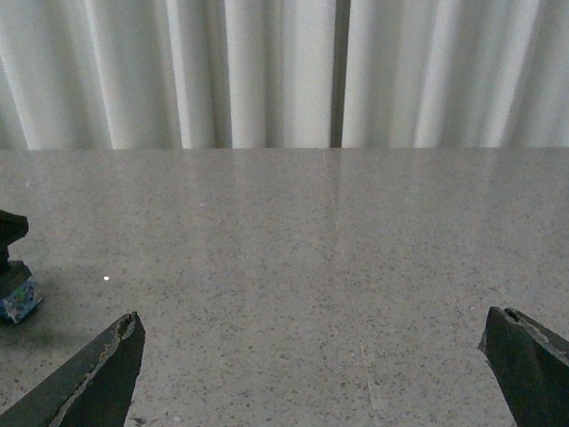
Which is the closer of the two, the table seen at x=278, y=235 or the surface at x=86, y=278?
surface at x=86, y=278
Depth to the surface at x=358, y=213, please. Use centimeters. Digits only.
48.9
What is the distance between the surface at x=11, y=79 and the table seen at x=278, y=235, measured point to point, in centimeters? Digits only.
50.3
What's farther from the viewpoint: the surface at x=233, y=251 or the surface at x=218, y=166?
surface at x=218, y=166
